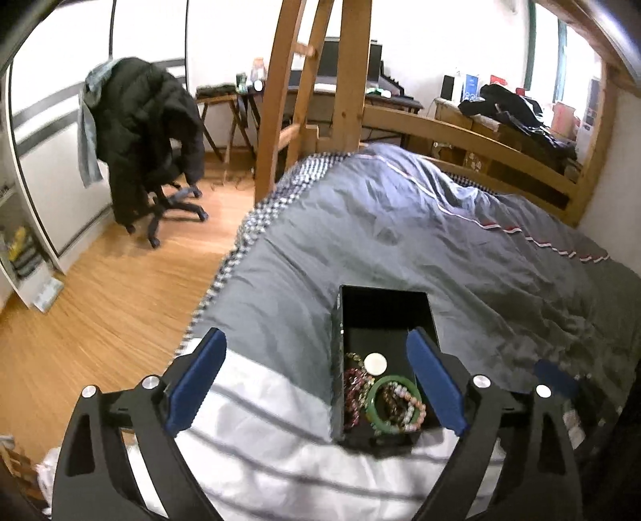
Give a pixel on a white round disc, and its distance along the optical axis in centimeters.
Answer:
(375, 364), 29.0 centimeters

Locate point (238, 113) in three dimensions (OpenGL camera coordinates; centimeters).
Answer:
(-61.3, 118.2, -157.8)

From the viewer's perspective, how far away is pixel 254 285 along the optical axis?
303mm

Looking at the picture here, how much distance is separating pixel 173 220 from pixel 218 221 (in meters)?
0.334

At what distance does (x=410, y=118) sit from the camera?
66.4 centimetres

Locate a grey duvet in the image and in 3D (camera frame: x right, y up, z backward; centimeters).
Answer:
[440,248], at (24.0, 3.6, -44.6)

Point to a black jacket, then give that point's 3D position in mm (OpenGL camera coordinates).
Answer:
[149, 135], at (-742, 574, -782)

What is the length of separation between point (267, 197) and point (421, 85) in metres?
1.711

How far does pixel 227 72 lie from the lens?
1.574 meters

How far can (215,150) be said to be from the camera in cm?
202.0

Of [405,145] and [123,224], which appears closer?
[123,224]

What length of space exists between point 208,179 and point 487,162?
192.4cm

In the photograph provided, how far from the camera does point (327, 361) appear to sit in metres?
0.282

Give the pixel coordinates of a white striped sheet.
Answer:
[272, 441]

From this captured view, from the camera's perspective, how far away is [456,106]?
1.106 meters

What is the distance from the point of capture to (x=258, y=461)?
0.174 m

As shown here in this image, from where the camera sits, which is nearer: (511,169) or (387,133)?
(511,169)

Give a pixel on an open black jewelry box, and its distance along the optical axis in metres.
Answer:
[381, 312], 0.322 metres

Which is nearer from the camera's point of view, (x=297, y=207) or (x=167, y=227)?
(x=297, y=207)

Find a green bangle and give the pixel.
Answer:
(371, 406)

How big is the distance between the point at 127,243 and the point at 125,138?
758mm

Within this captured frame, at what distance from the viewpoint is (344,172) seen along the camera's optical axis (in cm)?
47.1

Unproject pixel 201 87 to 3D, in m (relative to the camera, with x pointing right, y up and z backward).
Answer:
(-0.842, 1.291, -1.288)
